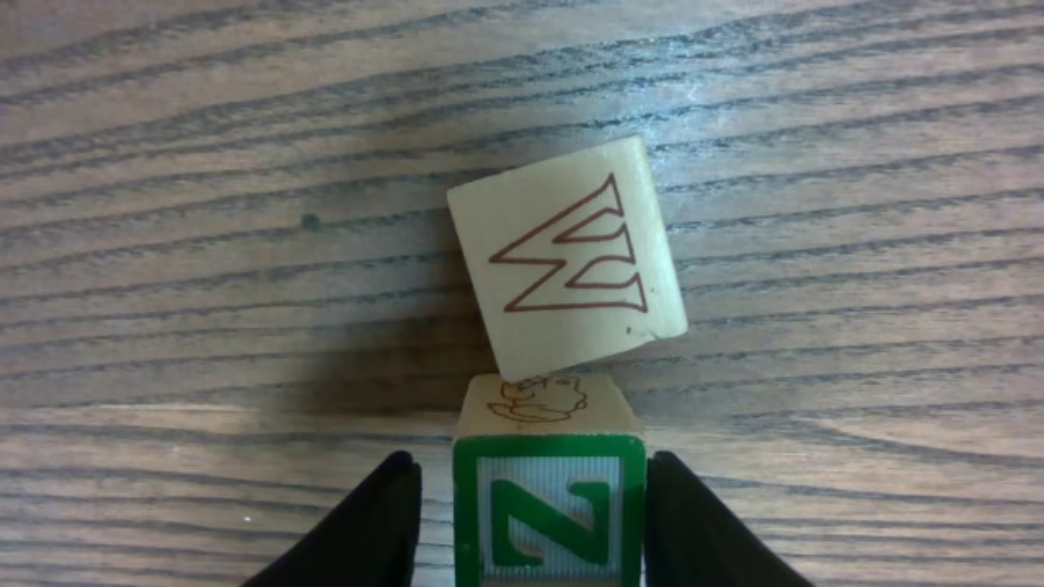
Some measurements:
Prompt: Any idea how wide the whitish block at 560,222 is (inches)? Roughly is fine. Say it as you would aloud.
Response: One inch

